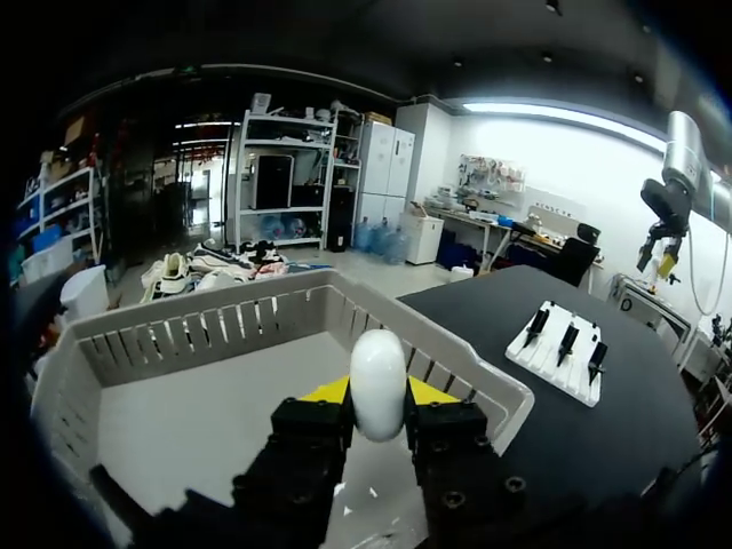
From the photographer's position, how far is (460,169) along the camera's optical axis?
350.8 cm

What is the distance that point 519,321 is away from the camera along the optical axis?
1.256 feet

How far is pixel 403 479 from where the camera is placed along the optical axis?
13.3cm

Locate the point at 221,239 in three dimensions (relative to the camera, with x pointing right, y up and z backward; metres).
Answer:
(-2.342, 0.702, -2.879)

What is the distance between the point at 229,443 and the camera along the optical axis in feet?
0.428

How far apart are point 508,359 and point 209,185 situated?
182.67 inches

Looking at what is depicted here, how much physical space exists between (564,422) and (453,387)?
0.530 ft

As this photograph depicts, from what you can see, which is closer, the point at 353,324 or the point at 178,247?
the point at 353,324

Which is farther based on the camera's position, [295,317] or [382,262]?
[382,262]

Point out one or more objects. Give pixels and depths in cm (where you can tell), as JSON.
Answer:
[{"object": "white earbud case", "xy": [378, 372]}, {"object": "box", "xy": [206, 326], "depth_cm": 18.9}]

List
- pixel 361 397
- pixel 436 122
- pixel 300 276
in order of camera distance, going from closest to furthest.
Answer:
1. pixel 361 397
2. pixel 300 276
3. pixel 436 122

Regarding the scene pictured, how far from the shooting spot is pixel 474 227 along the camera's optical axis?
3356mm

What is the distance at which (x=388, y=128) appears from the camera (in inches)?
115.68

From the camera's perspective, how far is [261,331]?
235 mm

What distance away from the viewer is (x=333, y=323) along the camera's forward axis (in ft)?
0.924

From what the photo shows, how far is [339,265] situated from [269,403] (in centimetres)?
258.5

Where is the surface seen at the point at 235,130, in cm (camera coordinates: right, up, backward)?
(-245.8, 261.2, -280.4)

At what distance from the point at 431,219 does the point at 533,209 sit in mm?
1457
